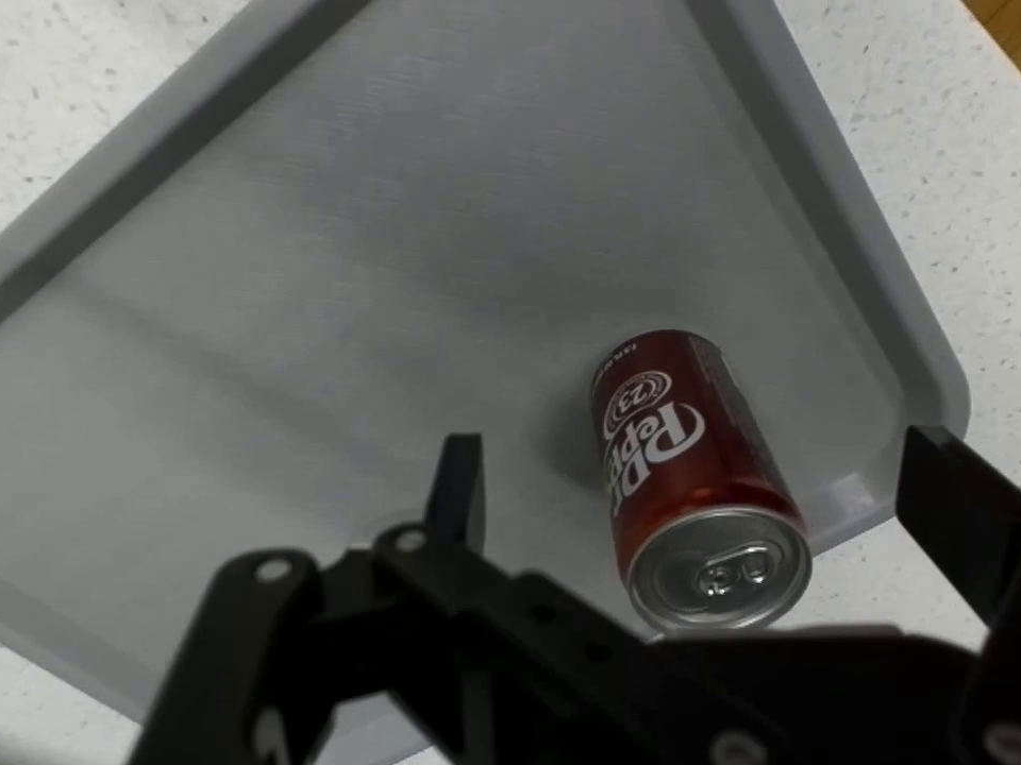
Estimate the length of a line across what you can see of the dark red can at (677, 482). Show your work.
Physical span: about 5.3 cm
Edge pixels: (608, 494), (776, 466)
Span in the image = sqrt((776 - 608)^2 + (494 - 466)^2) = 170 px
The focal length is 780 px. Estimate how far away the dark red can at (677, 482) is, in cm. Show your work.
Depth = focal length * physical span / span in the image = 780 * 5.3 / 170 = 24.3 cm
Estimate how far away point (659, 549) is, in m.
0.226
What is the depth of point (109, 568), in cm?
35.5
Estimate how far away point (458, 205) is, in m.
0.273
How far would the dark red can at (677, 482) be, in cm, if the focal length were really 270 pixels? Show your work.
Depth = focal length * physical span / span in the image = 270 * 5.3 / 170 = 8.4 cm
